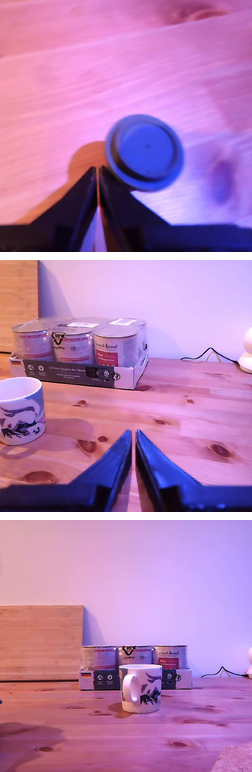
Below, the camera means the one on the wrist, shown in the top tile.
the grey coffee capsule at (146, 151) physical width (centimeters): 3.7
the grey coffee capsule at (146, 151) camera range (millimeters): 116
